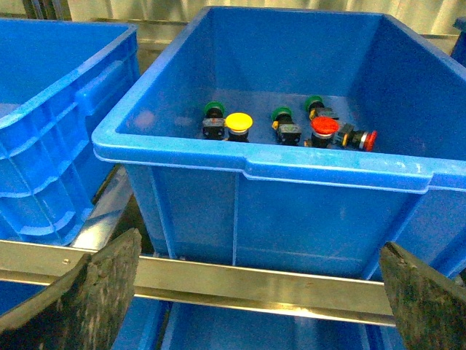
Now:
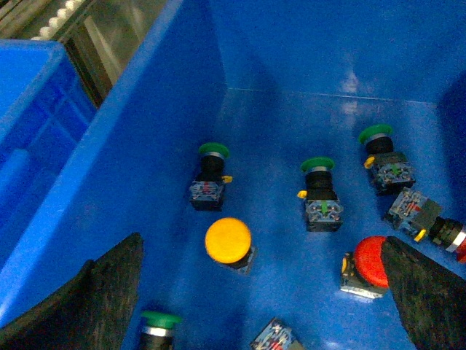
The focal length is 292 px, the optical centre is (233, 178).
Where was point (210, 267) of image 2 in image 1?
hidden
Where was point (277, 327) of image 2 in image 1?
hidden
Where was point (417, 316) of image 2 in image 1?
on the gripper
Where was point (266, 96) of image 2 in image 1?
[241, 92]
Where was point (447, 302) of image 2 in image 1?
on the gripper
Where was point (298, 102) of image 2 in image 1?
[263, 95]
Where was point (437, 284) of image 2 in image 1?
on the gripper
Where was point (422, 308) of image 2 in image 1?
on the gripper
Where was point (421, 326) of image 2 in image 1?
on the gripper
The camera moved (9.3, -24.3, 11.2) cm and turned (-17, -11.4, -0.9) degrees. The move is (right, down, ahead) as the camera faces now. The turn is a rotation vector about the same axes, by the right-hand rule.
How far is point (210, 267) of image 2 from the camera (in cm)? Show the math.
Match in image 1: hidden, so can't triangulate
Estimated depth ≈ 29.6 cm
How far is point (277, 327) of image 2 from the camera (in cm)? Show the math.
Match in image 1: hidden, so can't triangulate
Estimated depth ≈ 25.0 cm
